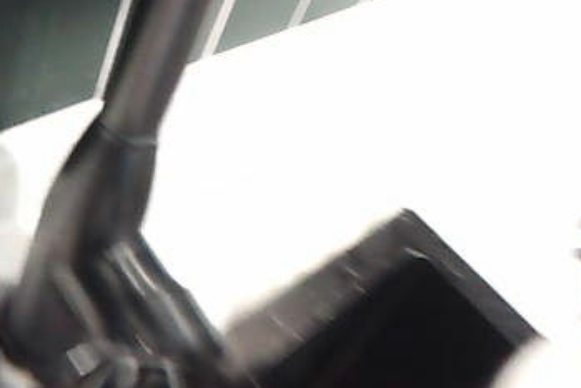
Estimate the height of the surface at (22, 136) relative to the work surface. 54 mm
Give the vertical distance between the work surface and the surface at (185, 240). 0 mm
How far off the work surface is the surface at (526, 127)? 0 mm
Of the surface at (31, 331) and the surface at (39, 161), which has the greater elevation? The surface at (39, 161)
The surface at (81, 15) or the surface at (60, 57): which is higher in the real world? The surface at (81, 15)
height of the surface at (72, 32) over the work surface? 109 mm
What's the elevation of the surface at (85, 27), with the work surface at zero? 110 mm
